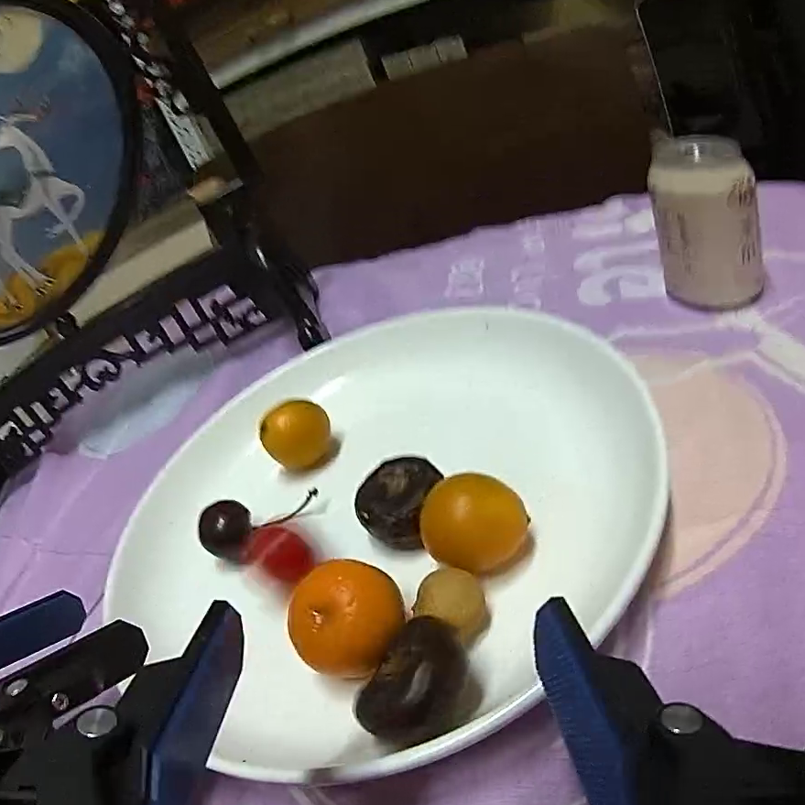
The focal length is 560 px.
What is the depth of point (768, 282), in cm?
27.4
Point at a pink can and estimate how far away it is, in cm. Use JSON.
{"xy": [707, 221], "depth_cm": 24.3}
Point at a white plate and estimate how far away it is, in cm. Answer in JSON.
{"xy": [584, 418], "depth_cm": 23.2}
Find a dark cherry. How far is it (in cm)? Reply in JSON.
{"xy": [223, 527], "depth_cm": 25.2}
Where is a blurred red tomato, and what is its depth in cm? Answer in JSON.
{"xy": [281, 556], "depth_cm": 21.9}
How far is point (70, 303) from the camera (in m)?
0.396
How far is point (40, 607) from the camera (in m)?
0.186
